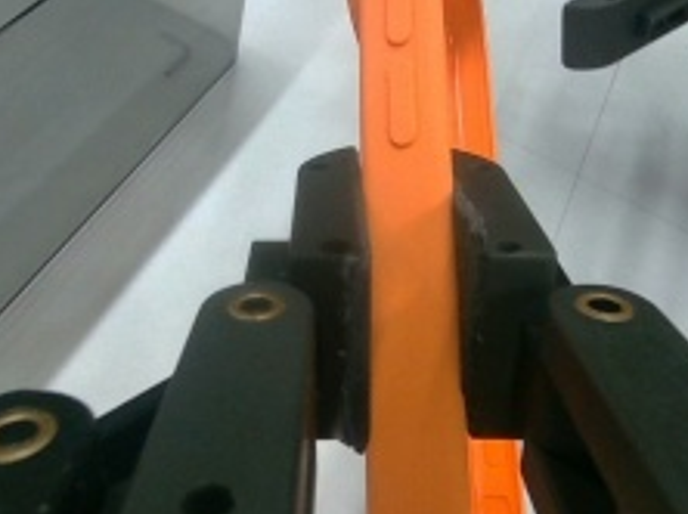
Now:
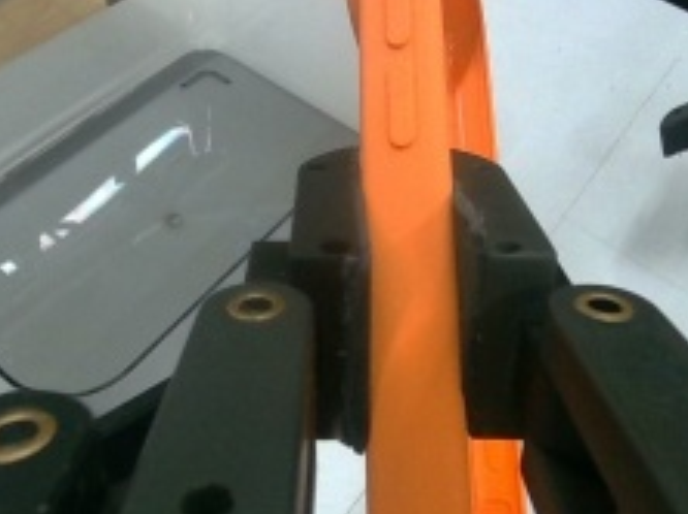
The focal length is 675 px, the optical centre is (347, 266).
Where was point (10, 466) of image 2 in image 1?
on the gripper
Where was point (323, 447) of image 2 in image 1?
[129, 352]
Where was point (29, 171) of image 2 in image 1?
out of view
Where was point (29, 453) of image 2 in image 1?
on the gripper
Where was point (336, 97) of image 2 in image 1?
out of view
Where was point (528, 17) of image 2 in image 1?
out of view
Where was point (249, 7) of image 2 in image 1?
out of view
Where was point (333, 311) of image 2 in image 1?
on the gripper
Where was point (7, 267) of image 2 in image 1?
out of view
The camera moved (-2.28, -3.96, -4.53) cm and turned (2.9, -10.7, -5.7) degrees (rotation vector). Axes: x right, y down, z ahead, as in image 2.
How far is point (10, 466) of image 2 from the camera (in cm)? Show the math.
Match in image 1: it moves with the camera, so can't triangulate
Depth by eye ≈ 5.8 cm
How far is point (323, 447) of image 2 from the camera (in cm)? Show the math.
Match in image 1: (129, 352)
Lens distortion: small
With the camera's turn undone = (129, 352) rotated by (-2.9, 10.7, 5.7) degrees = (252, 367)
Parallax in y = 367 - 447 = -80 px
Pixels from centre = 367 - 266 = 101 px
Depth = (focal length · move down - pixels from centre · move ahead) / parallax = (675 · (-3.96) - 101 · (-4.53)) / (-80) = (-2673 - (-457.53)) / (-80) = -2215.47 / (-80) = 27.7 cm
